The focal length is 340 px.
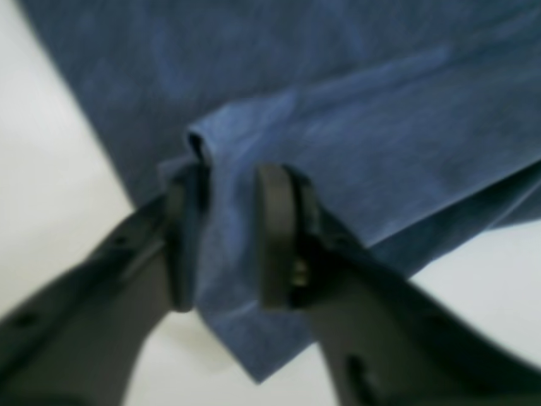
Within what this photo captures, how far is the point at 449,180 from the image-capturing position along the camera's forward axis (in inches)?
5.50

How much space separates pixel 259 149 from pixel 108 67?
3.19 inches

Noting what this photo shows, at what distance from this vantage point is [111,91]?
155 millimetres

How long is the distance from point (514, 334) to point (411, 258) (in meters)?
0.074

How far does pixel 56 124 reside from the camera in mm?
158

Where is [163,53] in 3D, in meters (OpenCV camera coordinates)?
(-0.049, -0.068, 0.154)

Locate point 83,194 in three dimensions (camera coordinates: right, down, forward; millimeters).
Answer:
(-95, -4, 166)

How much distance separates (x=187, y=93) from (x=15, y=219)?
0.114m

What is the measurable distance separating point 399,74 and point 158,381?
0.199 m

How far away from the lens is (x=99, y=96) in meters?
0.156

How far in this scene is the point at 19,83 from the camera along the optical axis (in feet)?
0.507

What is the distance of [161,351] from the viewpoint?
184 millimetres

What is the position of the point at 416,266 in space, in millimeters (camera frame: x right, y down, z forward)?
(65, 29, 162)

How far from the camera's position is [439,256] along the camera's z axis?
0.531ft

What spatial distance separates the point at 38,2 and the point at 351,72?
0.474 ft

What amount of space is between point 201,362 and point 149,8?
0.179 m

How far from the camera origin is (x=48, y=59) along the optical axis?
0.499ft

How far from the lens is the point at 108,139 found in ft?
0.523
